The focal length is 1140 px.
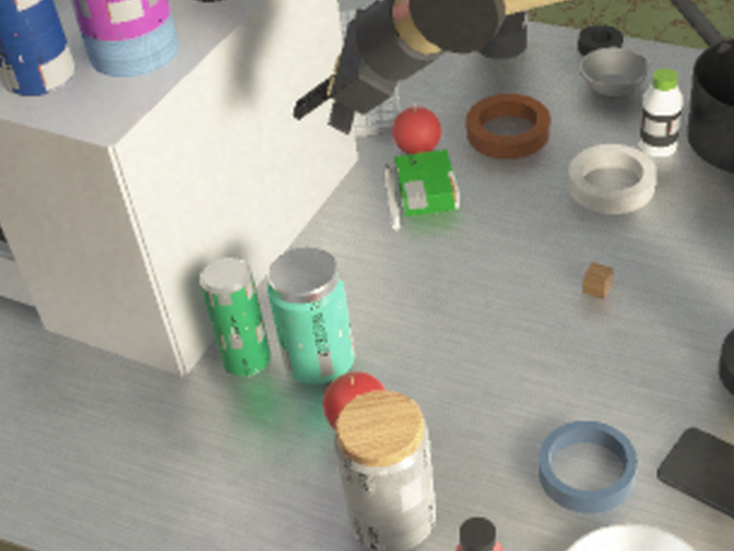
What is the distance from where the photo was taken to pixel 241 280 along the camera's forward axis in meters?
1.158

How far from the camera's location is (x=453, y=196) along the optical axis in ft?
4.573

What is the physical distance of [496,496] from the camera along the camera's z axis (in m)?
1.097

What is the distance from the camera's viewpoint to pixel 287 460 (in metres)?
1.155

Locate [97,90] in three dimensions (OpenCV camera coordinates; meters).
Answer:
(-0.254, -0.175, 1.109)

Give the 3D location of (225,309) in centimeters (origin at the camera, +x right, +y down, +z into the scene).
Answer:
(-14.3, 3.4, 116.7)

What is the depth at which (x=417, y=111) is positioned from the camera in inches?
57.65

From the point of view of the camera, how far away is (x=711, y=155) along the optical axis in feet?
4.651

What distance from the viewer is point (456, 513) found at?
1088 mm

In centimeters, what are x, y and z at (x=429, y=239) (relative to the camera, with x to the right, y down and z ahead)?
(7.6, -4.3, 137.5)

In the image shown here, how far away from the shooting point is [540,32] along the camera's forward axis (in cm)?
167.8

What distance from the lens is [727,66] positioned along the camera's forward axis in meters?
1.479
